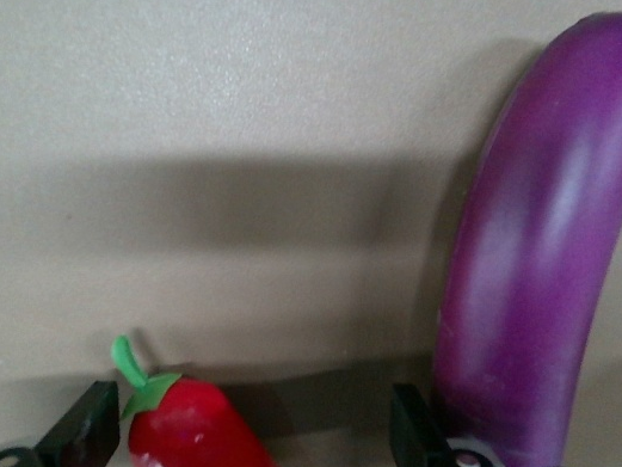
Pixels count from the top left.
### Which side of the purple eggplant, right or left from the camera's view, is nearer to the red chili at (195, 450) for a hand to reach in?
Left.

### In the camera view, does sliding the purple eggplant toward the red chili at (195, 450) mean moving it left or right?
Left.

